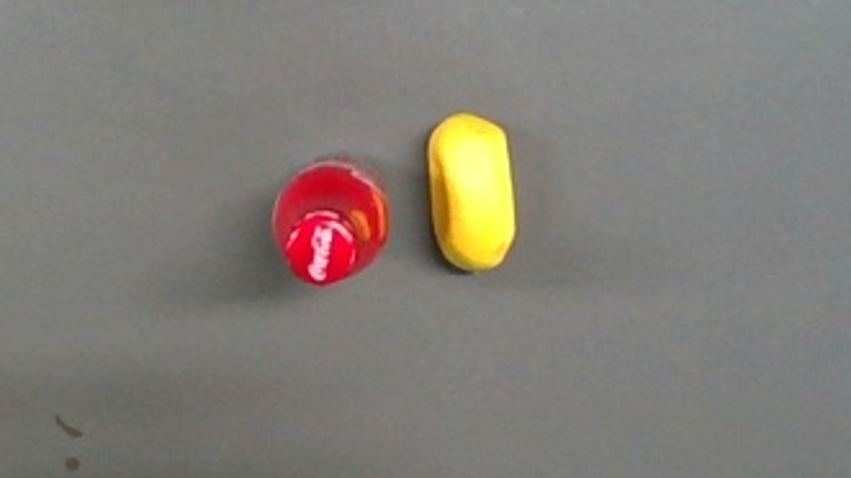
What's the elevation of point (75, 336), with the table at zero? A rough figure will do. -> 0 cm
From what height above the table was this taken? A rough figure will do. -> 55 cm
